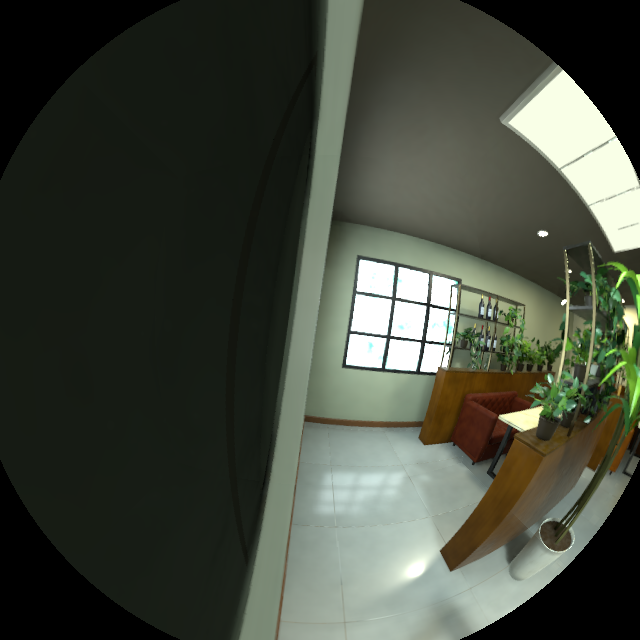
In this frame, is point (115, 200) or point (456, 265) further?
point (456, 265)

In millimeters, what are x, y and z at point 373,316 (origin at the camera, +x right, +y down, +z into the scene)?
(709, -46, 2727)

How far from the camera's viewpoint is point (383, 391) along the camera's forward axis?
8.882 ft

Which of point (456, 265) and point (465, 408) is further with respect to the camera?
point (456, 265)

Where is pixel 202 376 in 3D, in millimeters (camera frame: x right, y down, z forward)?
(-179, 86, 278)

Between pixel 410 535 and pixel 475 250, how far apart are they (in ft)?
11.524

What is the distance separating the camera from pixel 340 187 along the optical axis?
181.7 centimetres

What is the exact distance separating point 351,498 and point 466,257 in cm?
350.3

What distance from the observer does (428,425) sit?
2.238m

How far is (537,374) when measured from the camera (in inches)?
86.13

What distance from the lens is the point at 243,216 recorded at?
339mm

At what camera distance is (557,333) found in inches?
107.38

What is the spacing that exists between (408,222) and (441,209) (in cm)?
54.3

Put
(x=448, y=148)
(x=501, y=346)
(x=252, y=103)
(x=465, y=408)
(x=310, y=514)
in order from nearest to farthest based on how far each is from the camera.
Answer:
(x=252, y=103)
(x=448, y=148)
(x=310, y=514)
(x=465, y=408)
(x=501, y=346)

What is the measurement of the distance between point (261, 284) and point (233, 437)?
40.0 cm

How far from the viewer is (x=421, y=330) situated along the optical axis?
8.983 feet

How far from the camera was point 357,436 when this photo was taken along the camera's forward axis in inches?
95.71

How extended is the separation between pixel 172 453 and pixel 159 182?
0.307m

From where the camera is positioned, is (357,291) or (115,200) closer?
(115,200)

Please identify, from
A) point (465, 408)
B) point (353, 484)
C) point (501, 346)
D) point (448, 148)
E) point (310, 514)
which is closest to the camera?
point (448, 148)

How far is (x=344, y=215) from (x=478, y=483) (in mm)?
3534

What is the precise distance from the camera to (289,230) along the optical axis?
2.335 ft

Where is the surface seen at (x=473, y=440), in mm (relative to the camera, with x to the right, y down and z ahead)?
(1801, 1414, 1716)
